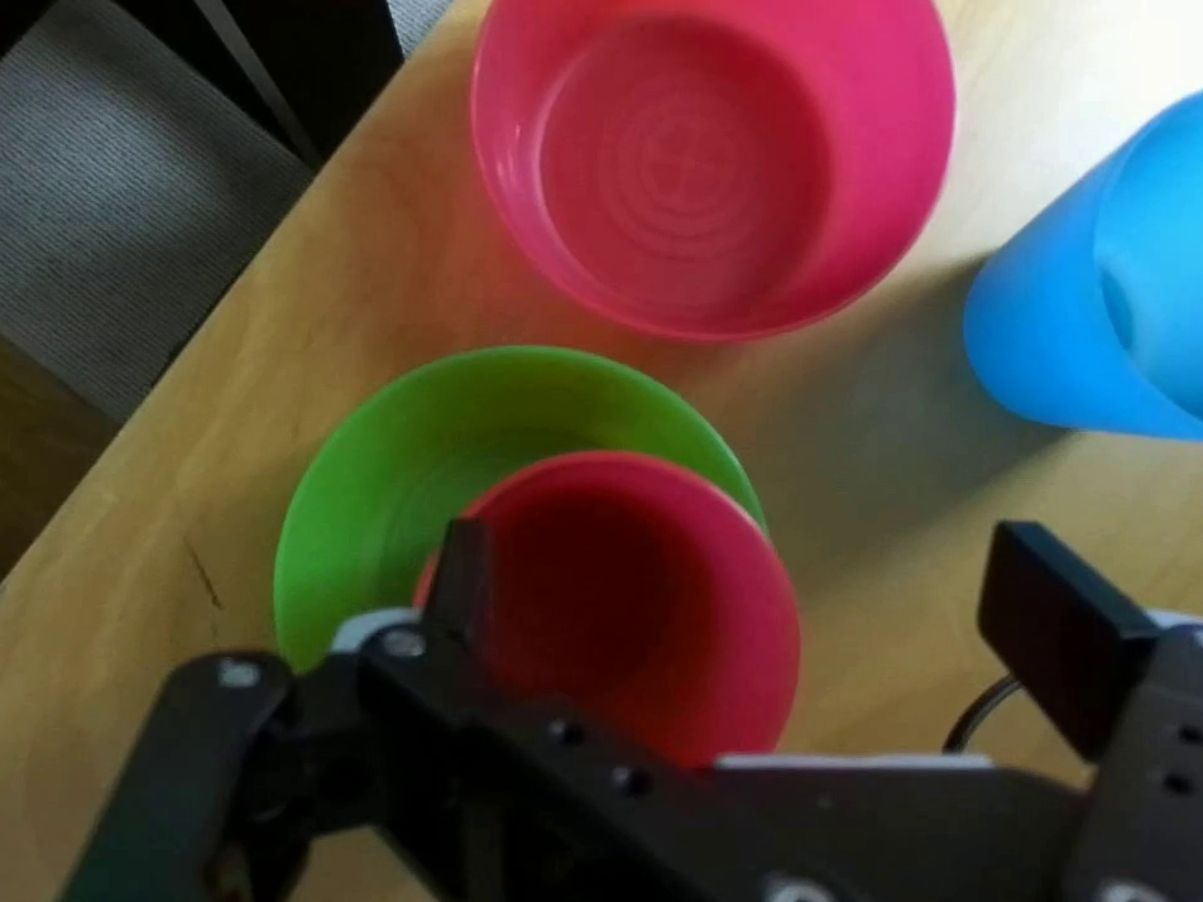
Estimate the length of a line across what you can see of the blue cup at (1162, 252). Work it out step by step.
Actual size ~ 6.8 cm
Opposite edges: (1162, 111), (1162, 437)
Size in the image = 437 - 111 = 326 px
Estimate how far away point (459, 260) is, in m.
0.270
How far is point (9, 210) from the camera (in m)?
1.042
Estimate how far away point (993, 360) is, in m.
0.253
